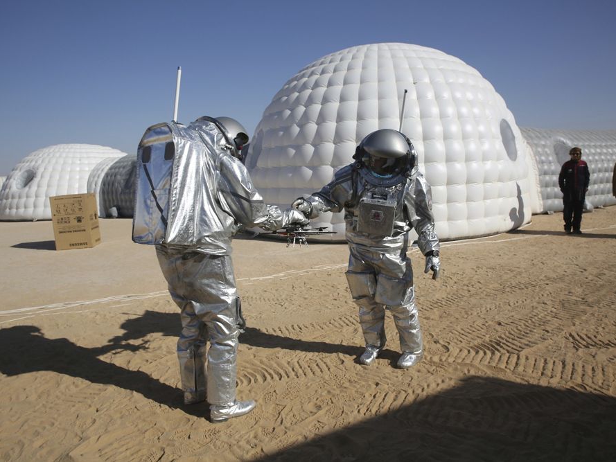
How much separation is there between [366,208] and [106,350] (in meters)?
2.92

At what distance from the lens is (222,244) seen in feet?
9.31

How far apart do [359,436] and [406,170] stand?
206 cm

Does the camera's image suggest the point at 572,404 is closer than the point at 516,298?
Yes

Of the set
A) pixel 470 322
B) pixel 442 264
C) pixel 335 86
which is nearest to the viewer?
pixel 470 322

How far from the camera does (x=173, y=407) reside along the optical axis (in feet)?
10.2

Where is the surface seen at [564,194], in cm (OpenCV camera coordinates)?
(586, -83, 960)

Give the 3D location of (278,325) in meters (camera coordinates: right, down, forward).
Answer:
(-0.33, 1.06, 4.74)

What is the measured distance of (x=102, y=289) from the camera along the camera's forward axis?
6357 mm

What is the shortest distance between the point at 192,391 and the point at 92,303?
3.26 m

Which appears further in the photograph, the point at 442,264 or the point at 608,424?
the point at 442,264

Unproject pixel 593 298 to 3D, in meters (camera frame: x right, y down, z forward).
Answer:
(3.42, 0.80, 5.03)

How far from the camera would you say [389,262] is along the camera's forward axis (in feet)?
11.4

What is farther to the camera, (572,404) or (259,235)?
(259,235)

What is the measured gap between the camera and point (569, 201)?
9.46 m

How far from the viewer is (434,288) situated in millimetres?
5797

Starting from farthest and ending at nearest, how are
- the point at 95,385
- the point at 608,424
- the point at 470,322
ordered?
the point at 470,322 → the point at 95,385 → the point at 608,424

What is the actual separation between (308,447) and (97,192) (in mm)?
16994

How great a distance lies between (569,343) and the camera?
3.84m

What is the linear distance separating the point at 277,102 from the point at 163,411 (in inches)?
330

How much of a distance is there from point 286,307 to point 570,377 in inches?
123

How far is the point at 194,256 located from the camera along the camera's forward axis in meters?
2.79

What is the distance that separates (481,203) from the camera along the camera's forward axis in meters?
9.22
